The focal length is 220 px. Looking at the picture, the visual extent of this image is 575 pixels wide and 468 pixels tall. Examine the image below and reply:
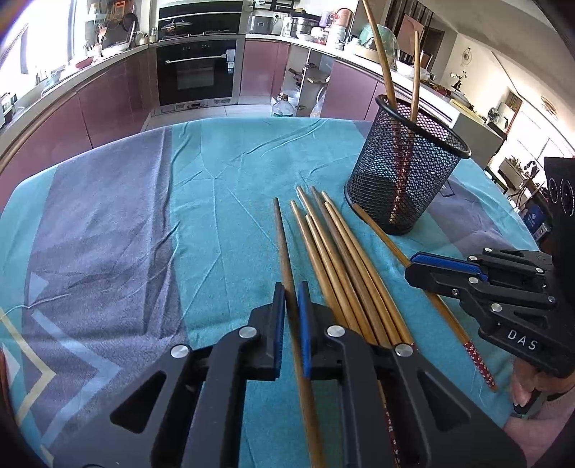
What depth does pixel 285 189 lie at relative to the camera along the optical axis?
0.19 meters

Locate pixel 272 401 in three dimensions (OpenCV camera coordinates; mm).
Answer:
(-9, 88, 91)

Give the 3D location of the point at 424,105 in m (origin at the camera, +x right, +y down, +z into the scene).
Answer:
(0.475, -0.444, 0.570)

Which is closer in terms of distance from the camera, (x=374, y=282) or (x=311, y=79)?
(x=374, y=282)

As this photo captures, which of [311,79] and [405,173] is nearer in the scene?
[405,173]

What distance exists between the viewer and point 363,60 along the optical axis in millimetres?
751

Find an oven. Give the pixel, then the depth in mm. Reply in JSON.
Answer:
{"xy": [198, 76], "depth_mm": 1561}

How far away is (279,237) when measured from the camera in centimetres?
15.3

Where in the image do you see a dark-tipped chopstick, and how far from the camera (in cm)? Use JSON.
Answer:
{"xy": [282, 234], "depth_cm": 15.5}

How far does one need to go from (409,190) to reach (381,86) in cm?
88.4

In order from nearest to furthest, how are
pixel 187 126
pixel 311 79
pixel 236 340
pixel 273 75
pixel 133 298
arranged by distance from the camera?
pixel 236 340, pixel 133 298, pixel 187 126, pixel 311 79, pixel 273 75

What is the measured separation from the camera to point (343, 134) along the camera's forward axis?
0.894ft

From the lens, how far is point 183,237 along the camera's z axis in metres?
0.14

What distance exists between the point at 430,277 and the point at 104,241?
229mm

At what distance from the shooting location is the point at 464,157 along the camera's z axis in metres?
0.11

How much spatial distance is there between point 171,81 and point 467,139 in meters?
2.26

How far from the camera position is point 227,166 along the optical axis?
19.5 centimetres

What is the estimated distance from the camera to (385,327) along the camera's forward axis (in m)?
0.12

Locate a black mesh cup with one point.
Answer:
(406,180)

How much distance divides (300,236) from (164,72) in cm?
222.6

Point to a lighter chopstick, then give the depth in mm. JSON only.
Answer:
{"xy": [381, 234], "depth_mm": 167}
